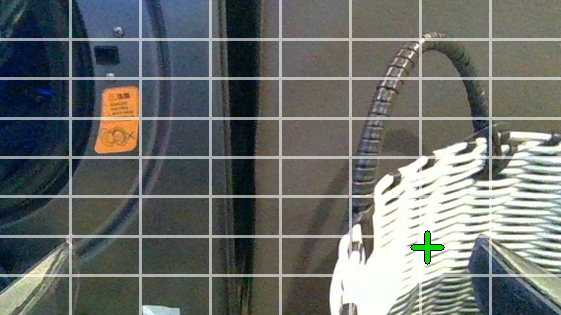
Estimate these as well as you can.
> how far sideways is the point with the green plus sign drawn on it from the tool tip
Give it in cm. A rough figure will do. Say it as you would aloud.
Right by fourteen centimetres.
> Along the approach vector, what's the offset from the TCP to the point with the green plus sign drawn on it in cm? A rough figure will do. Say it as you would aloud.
Eighteen centimetres.
